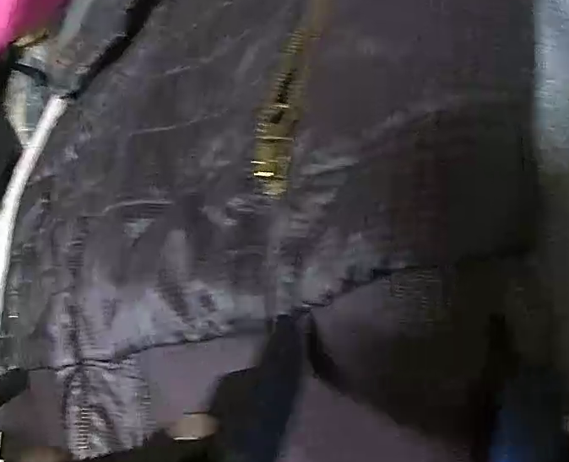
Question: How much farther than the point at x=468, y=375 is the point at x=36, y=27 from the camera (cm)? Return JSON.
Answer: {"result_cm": 63.9}

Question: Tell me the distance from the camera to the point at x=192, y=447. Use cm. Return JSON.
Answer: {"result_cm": 8.2}

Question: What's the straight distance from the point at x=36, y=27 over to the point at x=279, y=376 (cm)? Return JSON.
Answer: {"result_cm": 83.4}

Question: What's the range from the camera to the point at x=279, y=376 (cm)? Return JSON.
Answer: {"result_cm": 10.4}

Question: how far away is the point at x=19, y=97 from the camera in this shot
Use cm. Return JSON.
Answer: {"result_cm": 80.0}

